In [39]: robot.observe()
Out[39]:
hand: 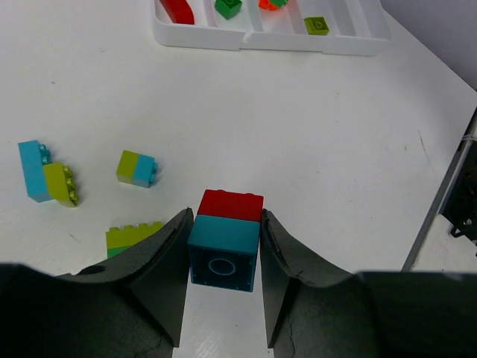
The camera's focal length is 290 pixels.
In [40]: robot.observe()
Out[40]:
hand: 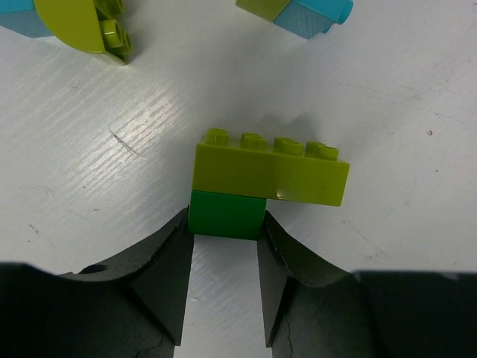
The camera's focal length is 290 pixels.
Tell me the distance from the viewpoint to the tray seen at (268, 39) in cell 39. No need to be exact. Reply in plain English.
The tray seen at (268, 39) in cell 39 is at a depth of 0.47 m.

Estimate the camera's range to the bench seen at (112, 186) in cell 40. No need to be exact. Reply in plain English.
The bench seen at (112, 186) in cell 40 is at a depth of 0.15 m.

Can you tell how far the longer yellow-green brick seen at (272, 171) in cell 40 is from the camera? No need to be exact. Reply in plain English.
The longer yellow-green brick seen at (272, 171) in cell 40 has a depth from the camera of 0.12 m.

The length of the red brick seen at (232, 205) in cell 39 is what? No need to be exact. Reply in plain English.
Lengthwise, the red brick seen at (232, 205) in cell 39 comes in at around 0.03 m.

